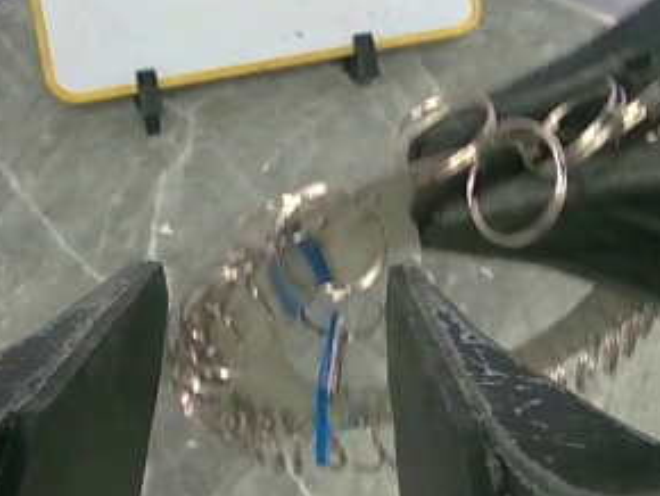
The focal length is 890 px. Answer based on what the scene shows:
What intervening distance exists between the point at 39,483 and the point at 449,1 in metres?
0.572

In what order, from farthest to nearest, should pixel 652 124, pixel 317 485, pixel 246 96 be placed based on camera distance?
pixel 246 96 > pixel 317 485 > pixel 652 124

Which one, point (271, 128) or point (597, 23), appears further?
point (597, 23)

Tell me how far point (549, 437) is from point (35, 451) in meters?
0.047

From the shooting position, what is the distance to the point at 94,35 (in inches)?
22.48

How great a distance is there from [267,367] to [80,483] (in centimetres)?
9.5

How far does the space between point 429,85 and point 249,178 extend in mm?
150

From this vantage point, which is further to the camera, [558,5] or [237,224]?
[558,5]

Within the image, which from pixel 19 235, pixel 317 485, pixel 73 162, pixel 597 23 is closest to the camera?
pixel 317 485

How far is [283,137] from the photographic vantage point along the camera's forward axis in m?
0.581

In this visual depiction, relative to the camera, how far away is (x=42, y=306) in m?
0.495

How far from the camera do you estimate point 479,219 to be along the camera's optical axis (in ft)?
0.569

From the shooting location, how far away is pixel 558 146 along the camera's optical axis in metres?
0.171

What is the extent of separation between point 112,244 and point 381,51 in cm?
24.5

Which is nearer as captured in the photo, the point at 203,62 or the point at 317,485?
the point at 317,485

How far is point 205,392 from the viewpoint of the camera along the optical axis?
19.7cm

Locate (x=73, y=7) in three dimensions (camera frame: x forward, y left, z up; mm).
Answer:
(571, 168, 158)

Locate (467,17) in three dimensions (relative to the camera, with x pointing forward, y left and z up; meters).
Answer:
(0.614, -0.096, 0.161)

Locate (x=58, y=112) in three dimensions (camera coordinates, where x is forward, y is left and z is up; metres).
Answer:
(0.596, 0.185, 0.092)

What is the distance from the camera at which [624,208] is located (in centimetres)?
17.2

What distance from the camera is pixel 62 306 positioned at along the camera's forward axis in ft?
1.623

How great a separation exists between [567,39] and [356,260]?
1.698 feet

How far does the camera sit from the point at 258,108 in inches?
23.58
